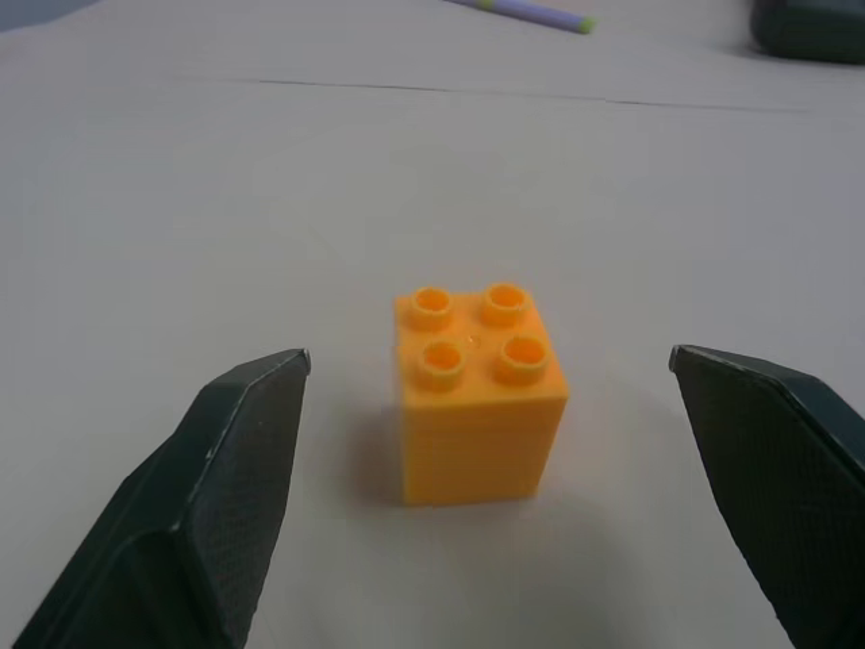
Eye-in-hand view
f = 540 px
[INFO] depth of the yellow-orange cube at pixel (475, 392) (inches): 3.8
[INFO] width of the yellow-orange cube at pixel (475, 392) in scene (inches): 1.2
